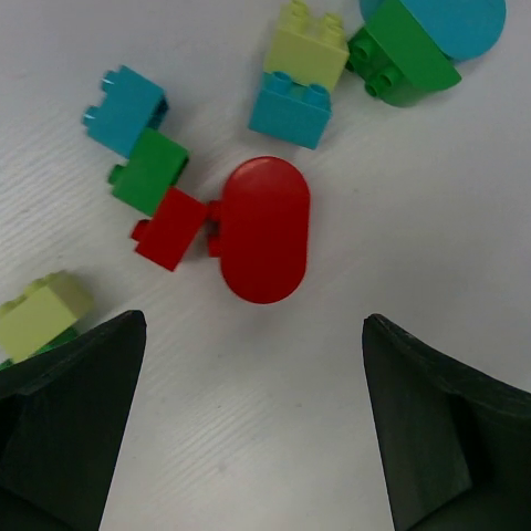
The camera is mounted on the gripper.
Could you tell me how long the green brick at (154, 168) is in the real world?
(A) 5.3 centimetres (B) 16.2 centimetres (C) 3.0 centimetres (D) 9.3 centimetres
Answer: (C)
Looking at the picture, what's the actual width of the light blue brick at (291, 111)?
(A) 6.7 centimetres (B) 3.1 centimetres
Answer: (B)
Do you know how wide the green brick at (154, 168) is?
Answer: 1.9 centimetres.
